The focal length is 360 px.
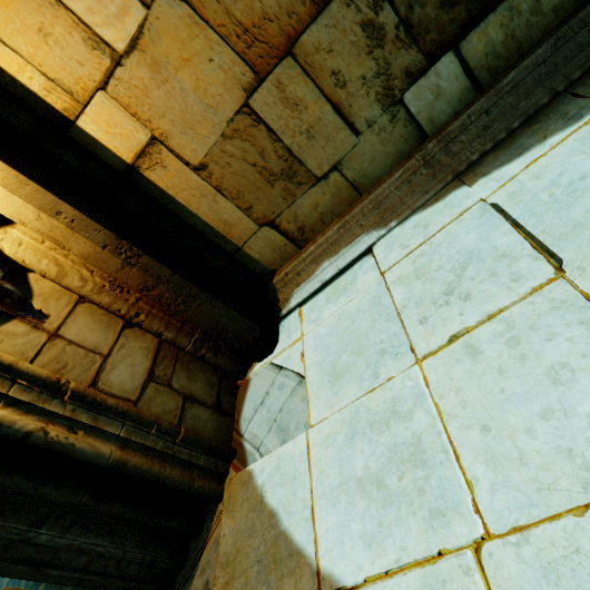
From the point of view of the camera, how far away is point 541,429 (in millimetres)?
1298

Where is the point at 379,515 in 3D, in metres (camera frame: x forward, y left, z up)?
(1.57, -0.37, -0.96)

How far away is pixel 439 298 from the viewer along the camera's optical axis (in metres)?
1.97

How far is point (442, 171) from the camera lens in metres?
2.46

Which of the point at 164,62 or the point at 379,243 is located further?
the point at 379,243

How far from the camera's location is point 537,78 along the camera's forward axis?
7.15ft

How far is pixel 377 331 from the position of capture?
223cm

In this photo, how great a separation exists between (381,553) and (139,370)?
1895mm

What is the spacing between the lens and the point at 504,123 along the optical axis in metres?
2.26

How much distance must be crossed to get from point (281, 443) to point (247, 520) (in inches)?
17.8

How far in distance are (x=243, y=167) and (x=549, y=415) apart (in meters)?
2.36

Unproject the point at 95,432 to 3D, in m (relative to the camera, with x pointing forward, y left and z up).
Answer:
(2.15, 1.15, -0.80)

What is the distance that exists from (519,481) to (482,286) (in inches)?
35.6

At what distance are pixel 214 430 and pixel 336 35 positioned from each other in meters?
2.81

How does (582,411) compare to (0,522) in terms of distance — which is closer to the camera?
(582,411)

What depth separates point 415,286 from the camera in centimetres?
216

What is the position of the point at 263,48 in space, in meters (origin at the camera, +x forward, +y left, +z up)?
(2.19, 0.19, 1.54)

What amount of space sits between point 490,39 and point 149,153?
2399 millimetres

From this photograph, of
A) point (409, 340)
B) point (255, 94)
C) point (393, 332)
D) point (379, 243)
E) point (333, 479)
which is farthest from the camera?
point (379, 243)

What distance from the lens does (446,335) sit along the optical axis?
180 centimetres

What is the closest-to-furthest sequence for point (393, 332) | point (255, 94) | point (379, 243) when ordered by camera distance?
point (393, 332) < point (255, 94) < point (379, 243)

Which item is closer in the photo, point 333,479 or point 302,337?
point 333,479

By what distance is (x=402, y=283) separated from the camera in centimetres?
226
